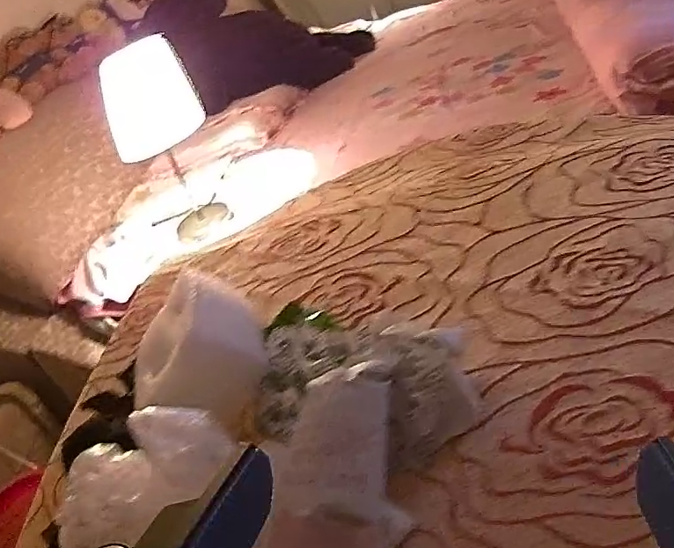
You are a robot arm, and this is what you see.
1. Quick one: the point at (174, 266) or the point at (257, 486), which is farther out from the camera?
point at (174, 266)
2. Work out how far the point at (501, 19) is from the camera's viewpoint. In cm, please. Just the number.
142.1
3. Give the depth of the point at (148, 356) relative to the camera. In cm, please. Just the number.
28.1
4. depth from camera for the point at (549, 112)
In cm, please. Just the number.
76.7
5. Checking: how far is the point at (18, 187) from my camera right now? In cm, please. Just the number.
109.0
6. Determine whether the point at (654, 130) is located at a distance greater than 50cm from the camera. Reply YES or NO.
NO
